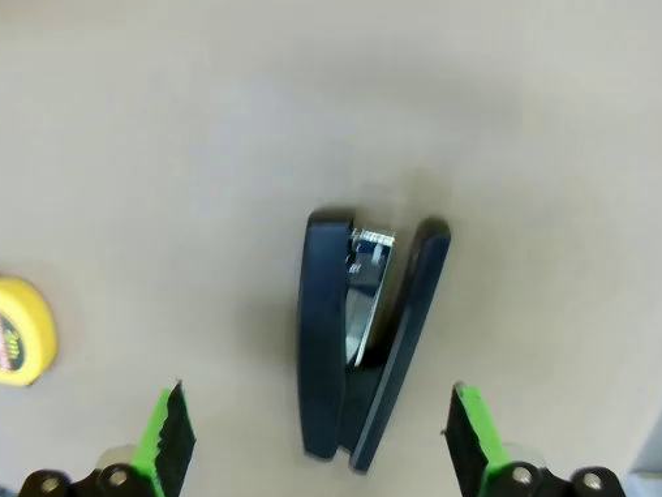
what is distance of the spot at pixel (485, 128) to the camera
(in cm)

roughly 19.4 cm

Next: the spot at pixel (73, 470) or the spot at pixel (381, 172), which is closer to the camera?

the spot at pixel (381, 172)

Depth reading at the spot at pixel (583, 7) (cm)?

roughly 17.6 cm

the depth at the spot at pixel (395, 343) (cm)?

roughly 19.1 cm

